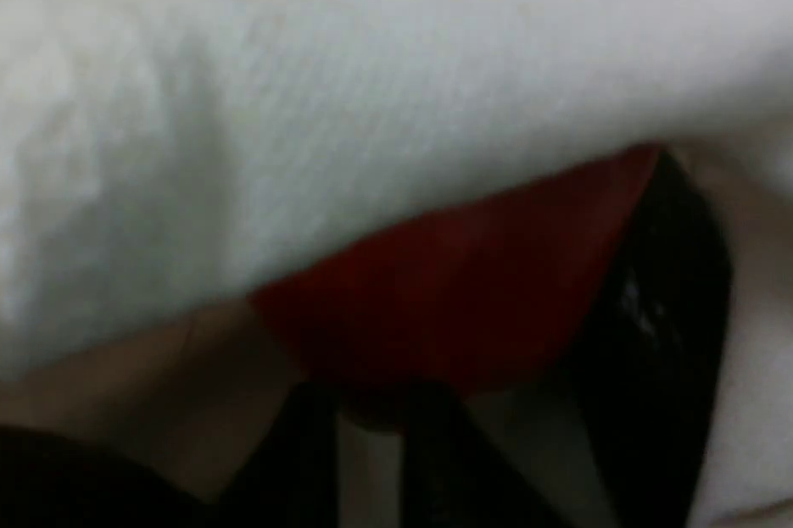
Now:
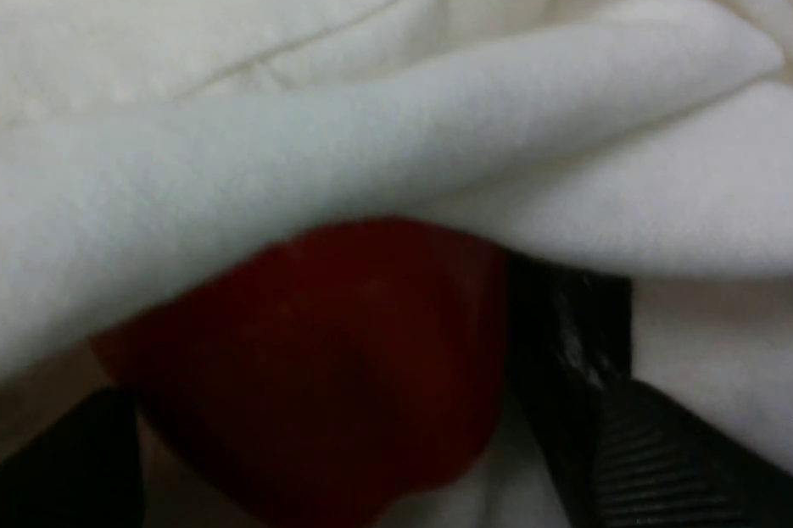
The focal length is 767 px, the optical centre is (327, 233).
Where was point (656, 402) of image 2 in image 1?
on the gripper
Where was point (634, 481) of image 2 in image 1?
on the gripper
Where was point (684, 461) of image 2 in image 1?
on the gripper
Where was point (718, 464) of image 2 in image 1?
on the gripper
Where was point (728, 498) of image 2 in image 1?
on the gripper
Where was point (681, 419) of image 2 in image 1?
on the gripper
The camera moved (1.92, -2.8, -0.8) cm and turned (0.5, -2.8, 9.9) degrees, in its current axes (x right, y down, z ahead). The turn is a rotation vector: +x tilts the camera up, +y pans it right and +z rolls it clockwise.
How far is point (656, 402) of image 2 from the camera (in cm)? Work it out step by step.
In image 1: it moves with the camera, so can't triangulate
Estimated depth ≈ 11.0 cm
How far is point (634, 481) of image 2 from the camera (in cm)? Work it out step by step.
In image 1: it moves with the camera, so can't triangulate
Estimated depth ≈ 8.9 cm
